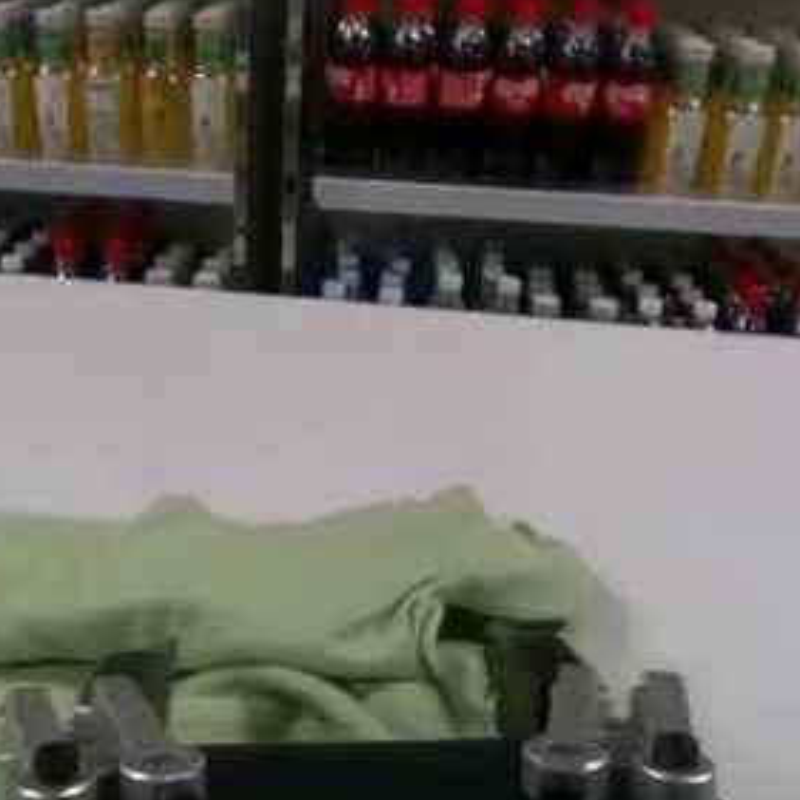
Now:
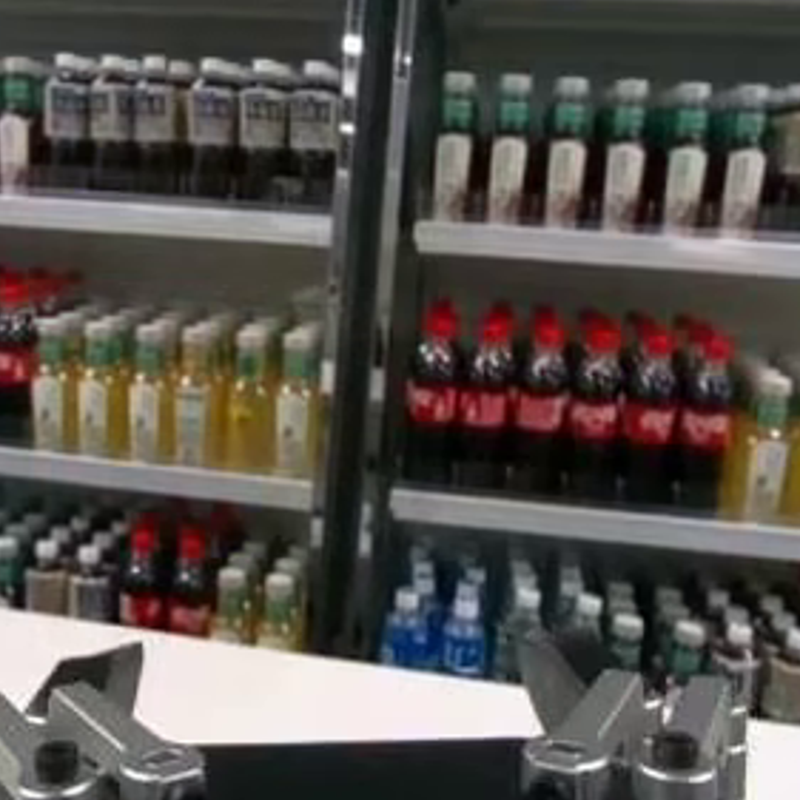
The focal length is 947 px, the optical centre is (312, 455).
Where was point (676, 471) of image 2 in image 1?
[595, 146]
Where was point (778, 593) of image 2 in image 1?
[688, 271]
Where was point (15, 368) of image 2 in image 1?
out of view
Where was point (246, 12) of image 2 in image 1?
out of view
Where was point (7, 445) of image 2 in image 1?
out of view
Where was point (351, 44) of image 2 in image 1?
out of view
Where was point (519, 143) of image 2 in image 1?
out of view
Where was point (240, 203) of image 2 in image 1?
out of view
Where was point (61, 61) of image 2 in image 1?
out of view
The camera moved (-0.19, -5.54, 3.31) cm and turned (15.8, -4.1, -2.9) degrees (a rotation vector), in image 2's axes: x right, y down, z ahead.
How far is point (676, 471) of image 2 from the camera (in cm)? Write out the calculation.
Same point in image 1: (595, 146)
Lens distortion: small
Without the rotation = (595, 146) rotated by (-15.8, 4.1, 2.9) degrees = (664, 429)
Parallax in y = 429 - 471 = -42 px
Pixels from centre = 429 - 455 = -26 px
Depth = (focal length · move down - pixels from centre · move ahead) / parallax = (947 · (-5.54) - (-26) · 3.31) / (-42) = (-5246.38 - (-86.06)) / (-42) = -5160.32 / (-42) = 122.9 cm
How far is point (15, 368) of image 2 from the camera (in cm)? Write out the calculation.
Same point in image 1: out of view, so can't triangulate
Depth by eye ≈ 137.4 cm
